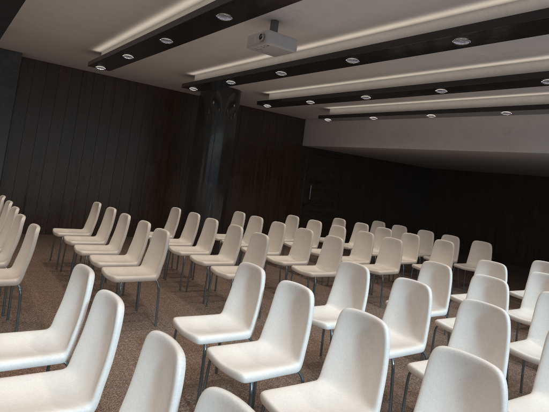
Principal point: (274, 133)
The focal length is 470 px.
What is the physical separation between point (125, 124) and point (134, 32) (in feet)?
13.2

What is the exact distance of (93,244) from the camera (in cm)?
597

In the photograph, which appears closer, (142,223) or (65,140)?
(142,223)

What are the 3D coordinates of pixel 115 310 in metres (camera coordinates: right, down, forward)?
(-0.76, 0.85, 2.26)

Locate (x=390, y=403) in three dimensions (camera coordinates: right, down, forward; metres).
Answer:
(0.80, 1.85, 3.22)

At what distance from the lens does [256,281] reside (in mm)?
3530

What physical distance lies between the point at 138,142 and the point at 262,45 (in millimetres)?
5839

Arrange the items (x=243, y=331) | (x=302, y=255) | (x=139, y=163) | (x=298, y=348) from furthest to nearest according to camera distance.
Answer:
(x=139, y=163)
(x=302, y=255)
(x=243, y=331)
(x=298, y=348)

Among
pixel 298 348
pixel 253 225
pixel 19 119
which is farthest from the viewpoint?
pixel 19 119

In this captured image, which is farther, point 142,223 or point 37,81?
point 37,81

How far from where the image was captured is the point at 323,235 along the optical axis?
1272 cm

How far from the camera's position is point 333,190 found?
12.9 metres

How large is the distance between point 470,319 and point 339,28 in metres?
2.89

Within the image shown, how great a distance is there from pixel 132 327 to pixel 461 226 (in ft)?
39.4

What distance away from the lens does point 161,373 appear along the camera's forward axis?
1864mm

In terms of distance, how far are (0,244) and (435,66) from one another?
539cm

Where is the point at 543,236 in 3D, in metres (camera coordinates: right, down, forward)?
(7.03, 2.68, 12.27)

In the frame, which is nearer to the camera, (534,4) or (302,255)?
(534,4)

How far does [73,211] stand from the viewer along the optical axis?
29.5 feet

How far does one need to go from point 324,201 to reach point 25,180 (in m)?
7.29

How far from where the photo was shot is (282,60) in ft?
20.0

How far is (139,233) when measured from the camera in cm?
542

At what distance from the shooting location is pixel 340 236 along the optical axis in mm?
7825
